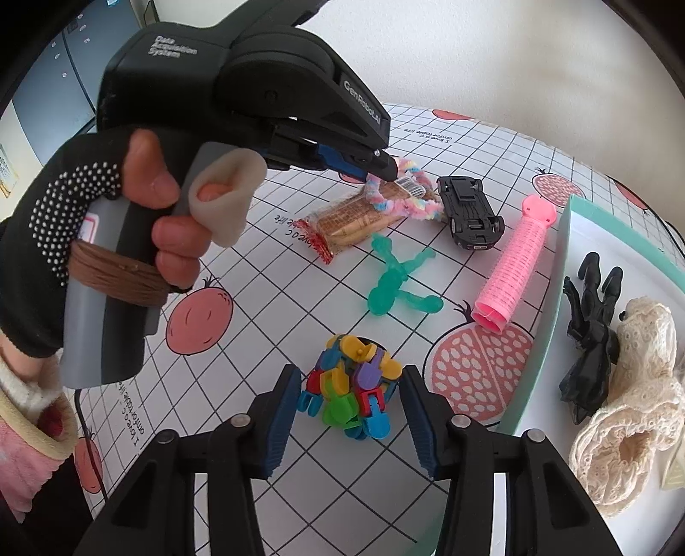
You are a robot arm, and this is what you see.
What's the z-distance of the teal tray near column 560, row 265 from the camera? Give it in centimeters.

about 11.7 centimeters

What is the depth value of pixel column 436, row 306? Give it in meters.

about 0.128 meters

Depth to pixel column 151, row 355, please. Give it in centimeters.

about 17.0 centimeters

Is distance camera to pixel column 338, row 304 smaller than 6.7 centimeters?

no

